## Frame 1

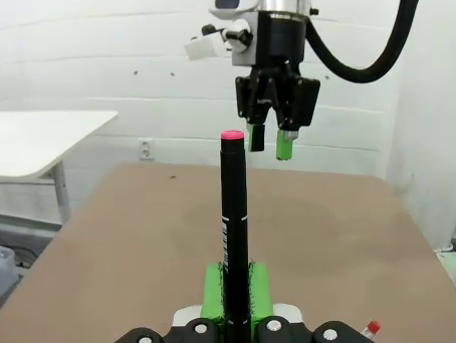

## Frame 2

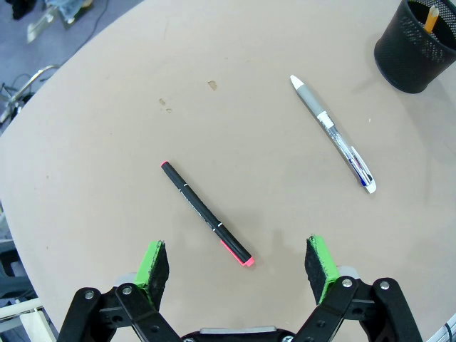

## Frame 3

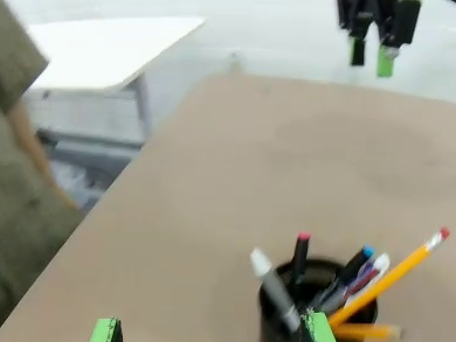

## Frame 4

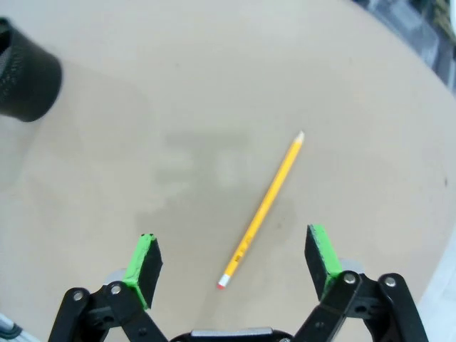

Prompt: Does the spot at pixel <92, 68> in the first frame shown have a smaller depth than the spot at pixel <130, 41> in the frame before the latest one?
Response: Nope

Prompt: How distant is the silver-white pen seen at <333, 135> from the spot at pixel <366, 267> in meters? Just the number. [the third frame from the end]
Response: 0.14

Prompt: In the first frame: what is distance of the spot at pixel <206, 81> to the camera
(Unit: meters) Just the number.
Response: 1.63

